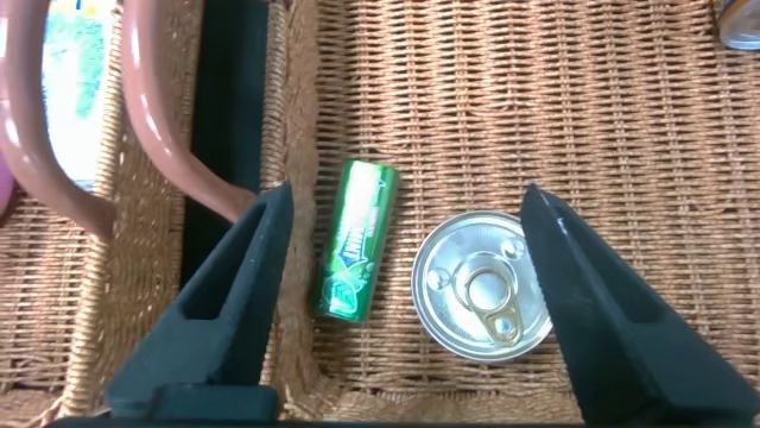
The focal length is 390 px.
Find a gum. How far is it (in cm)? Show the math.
Position in the image: (354, 241)
Edge pixels: (338, 318), (374, 163)
Span in pixels = sqrt((374 - 338)^2 + (318 - 163)^2) = 159 px
True span: about 8.3 cm
Distance = focal length * true span / span in pixels = 390 * 8.3 / 159 = 20.4 cm
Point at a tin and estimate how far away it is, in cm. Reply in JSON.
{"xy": [483, 283], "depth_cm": 16.8}
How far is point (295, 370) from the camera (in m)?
0.175
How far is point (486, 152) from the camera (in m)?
0.221
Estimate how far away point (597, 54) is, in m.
0.224
